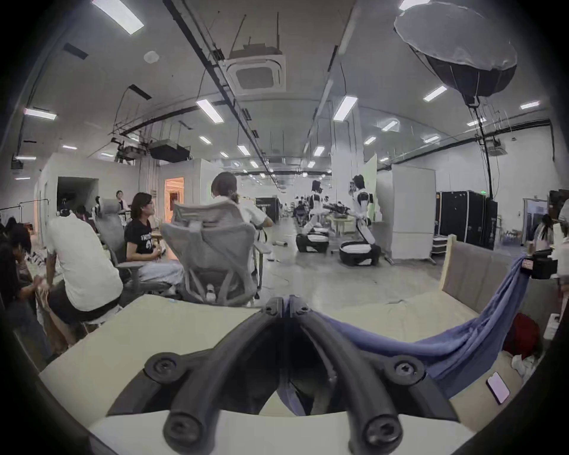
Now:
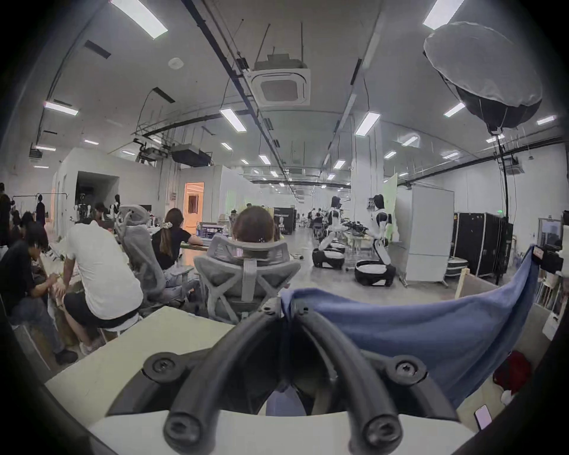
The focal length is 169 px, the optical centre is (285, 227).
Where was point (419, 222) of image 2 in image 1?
[401, 200]
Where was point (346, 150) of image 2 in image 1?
[326, 136]
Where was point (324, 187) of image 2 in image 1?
[305, 175]
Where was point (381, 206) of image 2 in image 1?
[362, 186]
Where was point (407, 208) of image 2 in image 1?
[388, 189]
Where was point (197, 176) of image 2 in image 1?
[176, 172]
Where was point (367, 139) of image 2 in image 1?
[346, 124]
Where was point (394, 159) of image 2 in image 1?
[374, 144]
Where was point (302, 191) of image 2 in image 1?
[283, 181]
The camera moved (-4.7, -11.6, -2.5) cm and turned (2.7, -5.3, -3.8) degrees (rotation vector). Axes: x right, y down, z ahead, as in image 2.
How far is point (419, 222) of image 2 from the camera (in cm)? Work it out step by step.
Same point in image 1: (401, 200)
Lens distortion: too large to triangulate
Depth ≈ 229.9 cm
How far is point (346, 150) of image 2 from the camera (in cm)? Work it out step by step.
Same point in image 1: (326, 136)
Lens distortion: too large to triangulate
Depth ≈ 583.4 cm
